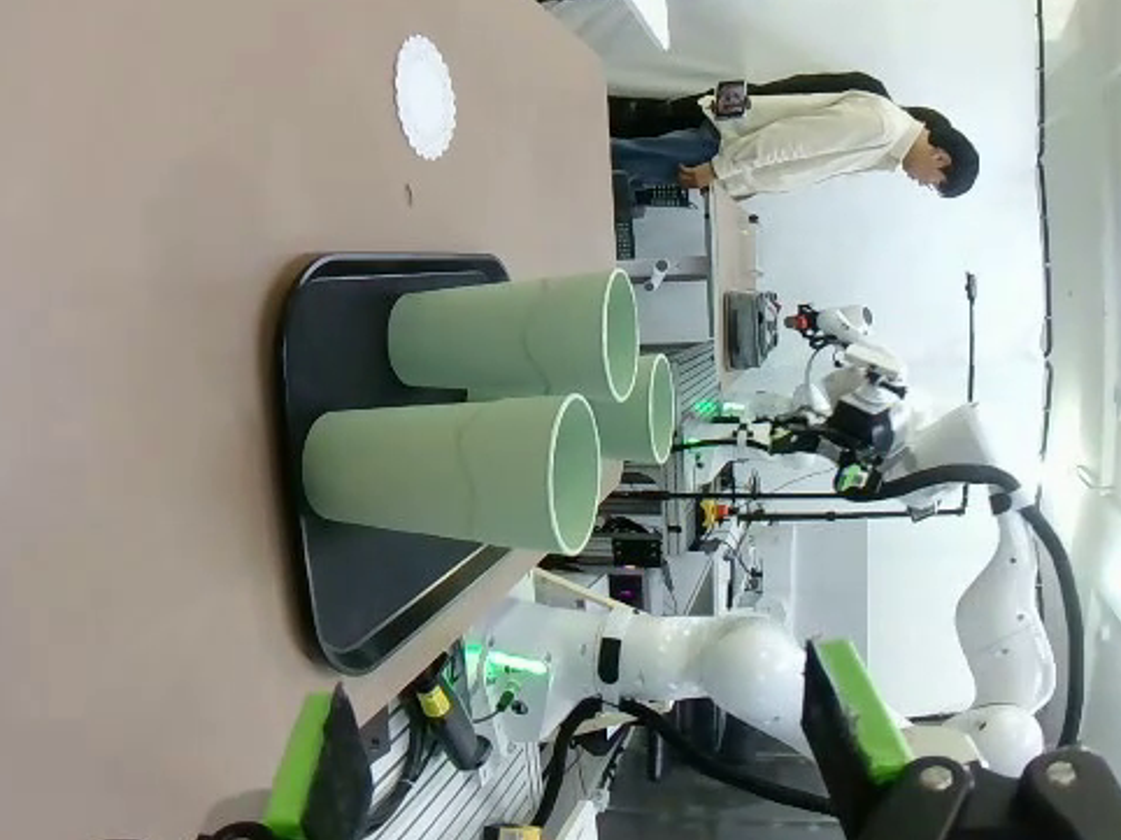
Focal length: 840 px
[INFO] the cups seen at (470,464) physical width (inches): 2.9
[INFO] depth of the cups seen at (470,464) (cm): 41.7
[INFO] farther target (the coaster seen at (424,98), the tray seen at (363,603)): coaster
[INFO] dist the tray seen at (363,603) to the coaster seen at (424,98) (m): 0.385
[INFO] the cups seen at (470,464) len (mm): 171
